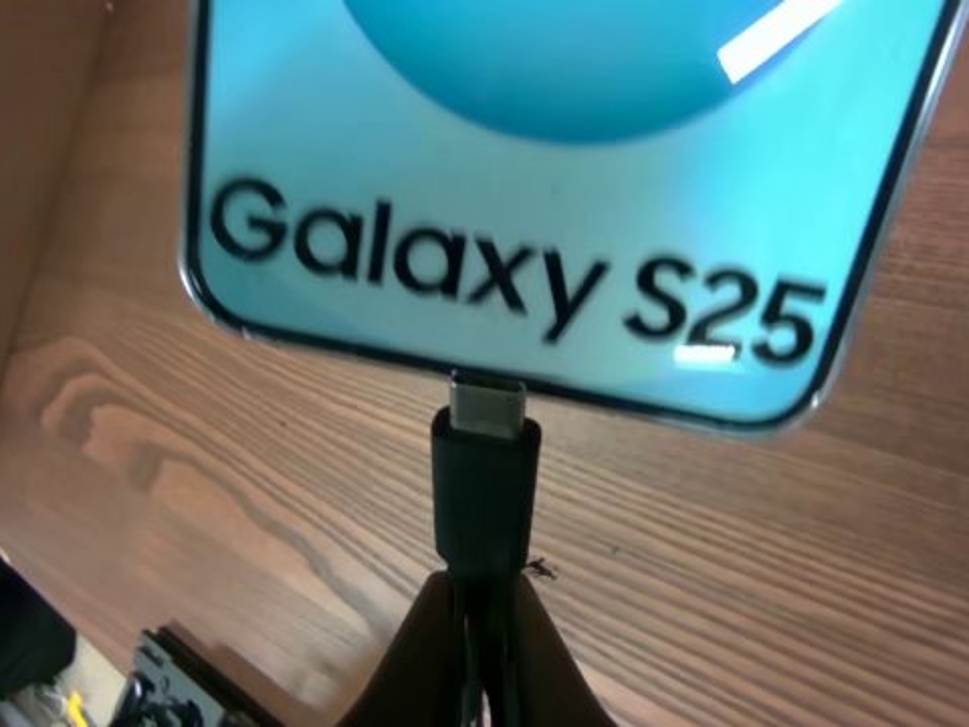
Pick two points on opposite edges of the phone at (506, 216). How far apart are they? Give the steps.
Real size ~ 6.9 cm
Edge pixels: (186, 216), (891, 216)
Apparent size = 891 - 186 = 705 px
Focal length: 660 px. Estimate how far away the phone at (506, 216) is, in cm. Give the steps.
Distance from the camera = focal length * real size / apparent size = 660 * 6.9 / 705 = 6.5 cm
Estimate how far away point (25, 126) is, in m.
0.691
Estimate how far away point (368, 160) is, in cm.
6.4
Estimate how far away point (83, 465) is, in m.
0.604
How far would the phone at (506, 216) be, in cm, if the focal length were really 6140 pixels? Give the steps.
Distance from the camera = focal length * real size / apparent size = 6140 * 6.9 / 705 = 60.1 cm
